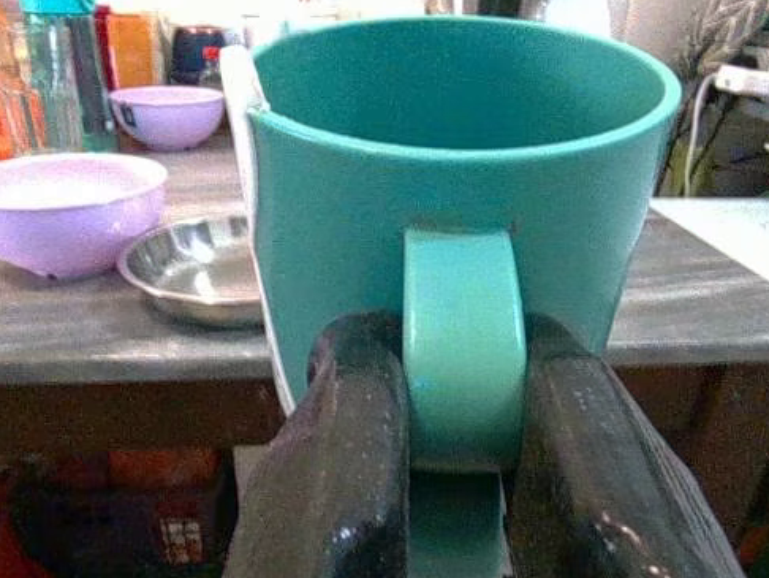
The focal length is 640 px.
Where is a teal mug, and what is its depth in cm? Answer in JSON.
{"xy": [451, 174], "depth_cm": 8.0}
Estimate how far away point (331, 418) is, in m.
0.066
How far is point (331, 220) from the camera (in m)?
0.091
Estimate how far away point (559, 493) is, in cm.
6.1
